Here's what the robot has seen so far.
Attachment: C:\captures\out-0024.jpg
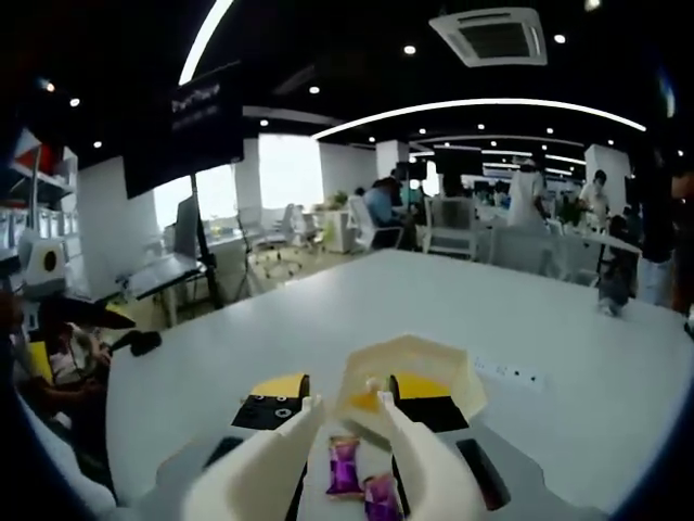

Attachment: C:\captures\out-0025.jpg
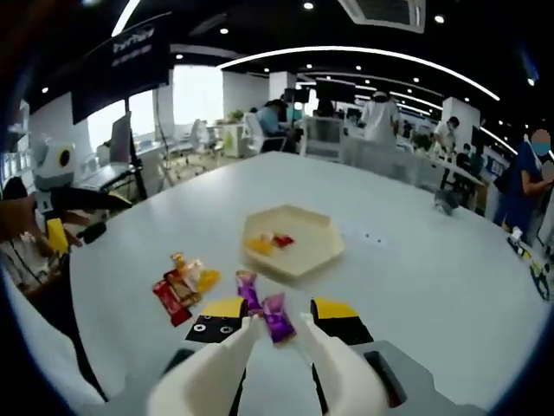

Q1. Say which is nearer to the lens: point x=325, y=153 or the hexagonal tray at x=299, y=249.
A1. the hexagonal tray at x=299, y=249

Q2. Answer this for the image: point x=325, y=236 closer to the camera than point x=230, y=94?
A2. yep

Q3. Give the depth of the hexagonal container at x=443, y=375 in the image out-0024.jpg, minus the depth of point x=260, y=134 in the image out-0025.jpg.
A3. -189cm

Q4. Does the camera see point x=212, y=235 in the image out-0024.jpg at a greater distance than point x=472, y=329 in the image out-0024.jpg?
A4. yep

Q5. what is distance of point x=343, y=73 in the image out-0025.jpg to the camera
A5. 426cm

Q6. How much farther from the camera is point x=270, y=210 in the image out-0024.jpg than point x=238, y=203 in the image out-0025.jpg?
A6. 412cm

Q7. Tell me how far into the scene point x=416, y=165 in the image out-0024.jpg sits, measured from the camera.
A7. 344cm

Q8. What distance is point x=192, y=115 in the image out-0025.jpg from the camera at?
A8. 411cm

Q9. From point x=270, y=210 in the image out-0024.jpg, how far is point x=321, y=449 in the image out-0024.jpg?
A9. 498cm

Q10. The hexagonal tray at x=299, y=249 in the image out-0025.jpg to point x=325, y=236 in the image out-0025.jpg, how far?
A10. 7cm

